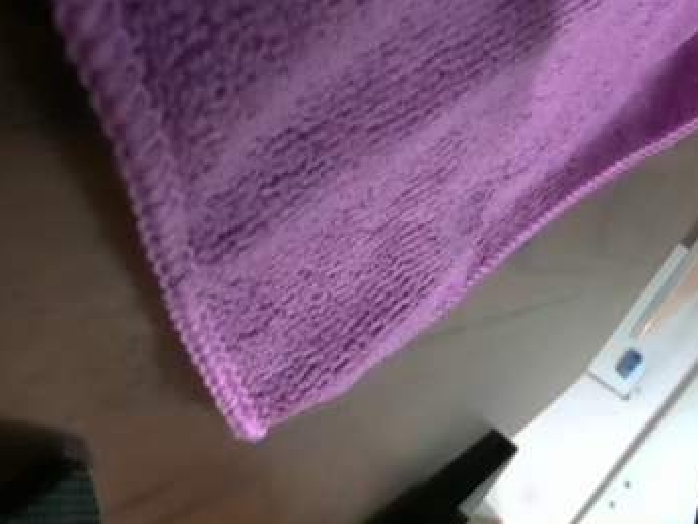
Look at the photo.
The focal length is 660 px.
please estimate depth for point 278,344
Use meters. About 0.113 meters from the camera.
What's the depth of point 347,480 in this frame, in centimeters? Its depth is about 23.1 centimeters.
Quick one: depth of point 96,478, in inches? 4.3 inches or so.
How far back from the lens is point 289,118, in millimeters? About 82 millimeters from the camera.
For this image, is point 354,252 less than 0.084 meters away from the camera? nope
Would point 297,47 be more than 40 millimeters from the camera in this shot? yep
